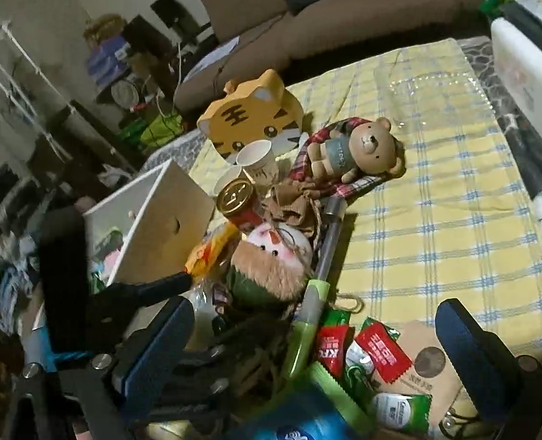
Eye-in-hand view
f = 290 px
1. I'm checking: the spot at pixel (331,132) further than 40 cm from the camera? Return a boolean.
False
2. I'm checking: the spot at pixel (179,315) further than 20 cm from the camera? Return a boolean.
False
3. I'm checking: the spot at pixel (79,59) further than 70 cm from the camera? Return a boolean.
True
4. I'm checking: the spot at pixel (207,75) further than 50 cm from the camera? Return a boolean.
True
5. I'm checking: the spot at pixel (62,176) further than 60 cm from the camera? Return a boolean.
True
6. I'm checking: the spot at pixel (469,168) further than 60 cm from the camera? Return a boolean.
False
